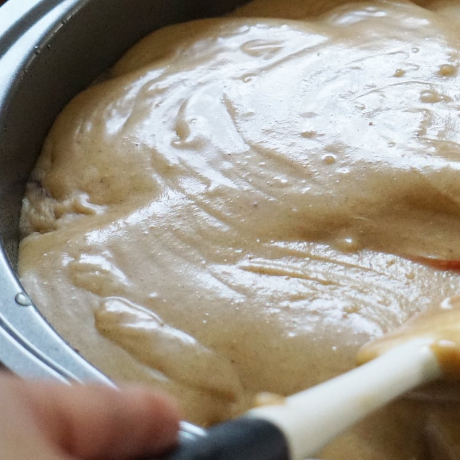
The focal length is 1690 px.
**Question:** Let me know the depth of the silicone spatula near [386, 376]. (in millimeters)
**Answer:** 366

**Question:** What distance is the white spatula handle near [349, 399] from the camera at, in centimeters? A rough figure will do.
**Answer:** 35

